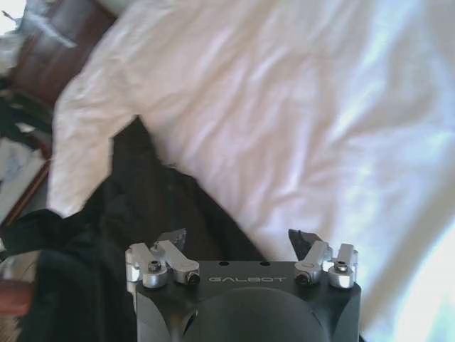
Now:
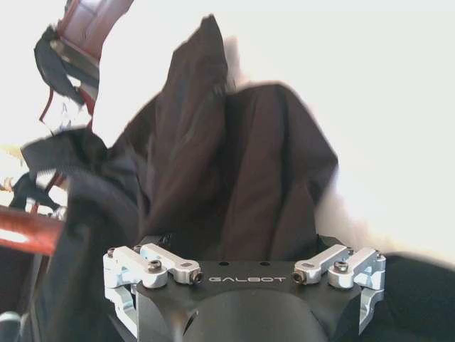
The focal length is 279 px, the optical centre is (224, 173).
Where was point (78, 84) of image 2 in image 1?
[30, 129]
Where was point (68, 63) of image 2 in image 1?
[19, 110]
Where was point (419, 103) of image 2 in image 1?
[254, 212]
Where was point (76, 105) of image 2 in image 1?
[26, 150]
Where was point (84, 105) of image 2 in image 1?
[36, 151]
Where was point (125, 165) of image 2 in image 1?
[83, 240]
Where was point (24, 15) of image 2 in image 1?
out of view
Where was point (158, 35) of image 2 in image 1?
[109, 114]
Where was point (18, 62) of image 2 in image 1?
out of view
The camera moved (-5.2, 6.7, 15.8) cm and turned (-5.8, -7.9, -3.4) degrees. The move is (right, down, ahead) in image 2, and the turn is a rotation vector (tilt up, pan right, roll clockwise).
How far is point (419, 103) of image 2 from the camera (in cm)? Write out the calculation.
In image 1: (254, 212)
Lens distortion: small
Without the rotation = (254, 212) rotated by (5.8, 7.9, 3.4) degrees = (292, 187)
Disparity in x = 292 − 419 = -127 px
Pixels from centre = 292 − 224 = 68 px
Depth = (focal length × move right − pixels from centre × move ahead) / disparity = (279 × (-5.2) − 68 × 15.8) / (-127) = (-1450.8 − 1074.4) / (-127) = -2525.2 / (-127) = 19.9 cm
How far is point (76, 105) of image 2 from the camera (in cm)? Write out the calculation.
In image 1: (26, 150)
Lens distortion: small
Without the rotation = (26, 150) rotated by (5.8, 7.9, 3.4) degrees = (79, 114)
Disparity in y = 114 − 105 = 9 px, too small to triangulate
Depth ≈ 285.2 cm
